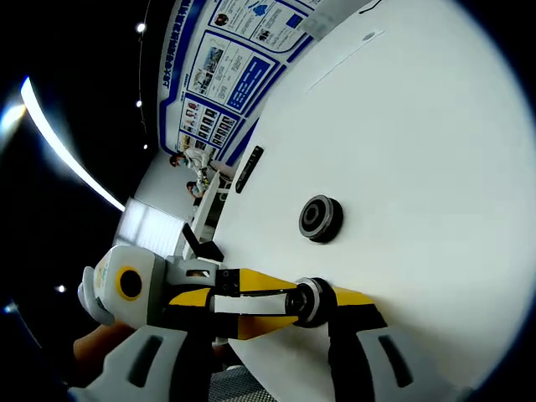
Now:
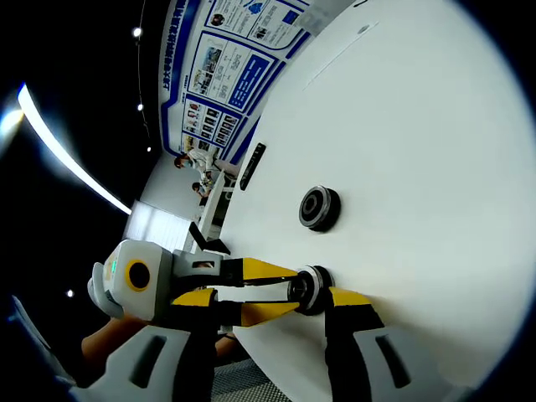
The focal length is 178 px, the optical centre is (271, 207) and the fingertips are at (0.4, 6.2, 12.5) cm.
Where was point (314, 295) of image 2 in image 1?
[314, 308]
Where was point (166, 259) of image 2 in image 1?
[159, 266]
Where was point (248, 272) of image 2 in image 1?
[245, 284]
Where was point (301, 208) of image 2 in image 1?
[302, 218]
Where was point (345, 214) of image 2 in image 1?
[347, 224]
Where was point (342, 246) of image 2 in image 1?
[343, 257]
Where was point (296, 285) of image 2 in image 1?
[294, 297]
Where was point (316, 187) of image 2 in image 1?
[318, 196]
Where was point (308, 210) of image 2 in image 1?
[309, 220]
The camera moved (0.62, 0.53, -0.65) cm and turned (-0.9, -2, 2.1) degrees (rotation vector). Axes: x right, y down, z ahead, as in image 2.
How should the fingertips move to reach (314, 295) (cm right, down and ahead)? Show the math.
In image 1: (314, 308)
Lens distortion: too large to triangulate
Depth by eye ≈ 11.8 cm
Right of the camera ≈ 3.2 cm
Down from the camera ≈ 6.5 cm
Offset = (right, down, depth) - fingertips = (3.2, 6.5, 11.8) - (0.4, 6.2, 12.5) = (2.8, 0.3, -0.7) cm
Would the fingertips close on that exact spot? maybe
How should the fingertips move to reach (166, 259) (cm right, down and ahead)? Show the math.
In image 1: (159, 266)
Lens distortion: too large to triangulate
Depth by eye ≈ 14.7 cm
Right of the camera ≈ -10.3 cm
Down from the camera ≈ 5.1 cm
Offset = (right, down, depth) - fingertips = (-10.3, 5.1, 14.7) - (0.4, 6.2, 12.5) = (-10.7, -1.1, 2.2) cm
Would the fingertips close on that exact spot? no
